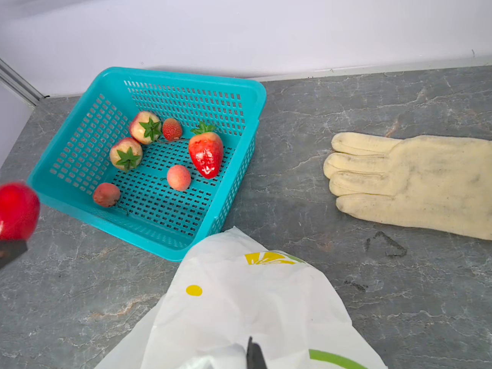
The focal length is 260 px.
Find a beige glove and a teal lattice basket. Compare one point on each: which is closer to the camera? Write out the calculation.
Beige glove: pixel (446, 184), depth: about 34.2 cm
Teal lattice basket: pixel (169, 219), depth: about 44.5 cm
Depths: 34.2 < 44.5
Closer: beige glove
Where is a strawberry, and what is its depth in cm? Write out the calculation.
Position in the image: (205, 144)
Opposite edges: (195, 128), (218, 173)
Size in the image = sqrt((218 - 195)^2 + (173 - 128)^2) = 51 px
Actual size: about 8.4 cm
Depth = focal length * actual size / size in the image = 260 * 8.4 / 51 = 42.8 cm
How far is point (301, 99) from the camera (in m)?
0.47
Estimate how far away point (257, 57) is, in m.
0.50
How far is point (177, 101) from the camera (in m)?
0.46
